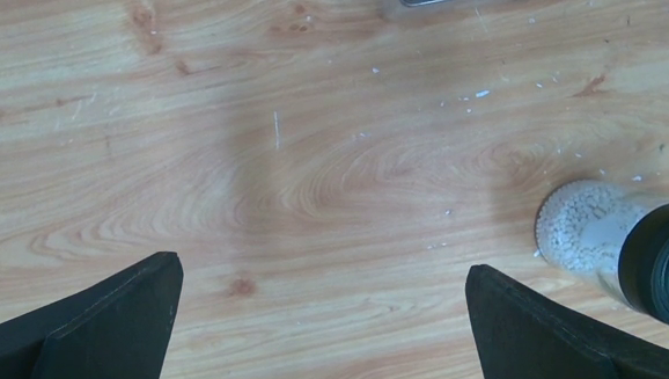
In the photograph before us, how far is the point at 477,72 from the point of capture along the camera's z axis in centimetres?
32.0

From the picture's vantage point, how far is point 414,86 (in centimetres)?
31.7

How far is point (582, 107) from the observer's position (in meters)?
0.331

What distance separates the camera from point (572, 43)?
1.062 feet

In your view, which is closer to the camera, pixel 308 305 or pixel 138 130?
pixel 138 130

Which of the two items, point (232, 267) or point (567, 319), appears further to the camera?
point (232, 267)

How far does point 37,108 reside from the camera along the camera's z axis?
295 mm

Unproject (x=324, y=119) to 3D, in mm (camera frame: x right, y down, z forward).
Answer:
(-6, -43, 314)

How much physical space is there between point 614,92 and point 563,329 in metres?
0.292

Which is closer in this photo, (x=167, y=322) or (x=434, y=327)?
(x=167, y=322)

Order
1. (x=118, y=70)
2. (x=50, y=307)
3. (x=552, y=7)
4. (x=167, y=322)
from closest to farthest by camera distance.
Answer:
(x=50, y=307) < (x=167, y=322) < (x=118, y=70) < (x=552, y=7)

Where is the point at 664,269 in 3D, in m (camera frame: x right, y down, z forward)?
(0.153, 0.037, 0.233)

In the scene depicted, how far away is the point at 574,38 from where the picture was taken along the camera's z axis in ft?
1.062

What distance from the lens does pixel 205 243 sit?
1.041 ft

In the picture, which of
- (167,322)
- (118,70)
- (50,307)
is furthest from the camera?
(118,70)

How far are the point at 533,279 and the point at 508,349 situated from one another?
9.95 inches

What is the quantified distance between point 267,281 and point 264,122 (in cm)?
10.2

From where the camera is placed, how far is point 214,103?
306 millimetres

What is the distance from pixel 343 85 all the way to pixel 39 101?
18.3cm

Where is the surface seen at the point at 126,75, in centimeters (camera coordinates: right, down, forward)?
(-12.5, -6.8, 29.8)

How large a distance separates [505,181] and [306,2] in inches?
6.70

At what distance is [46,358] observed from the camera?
7.8 cm
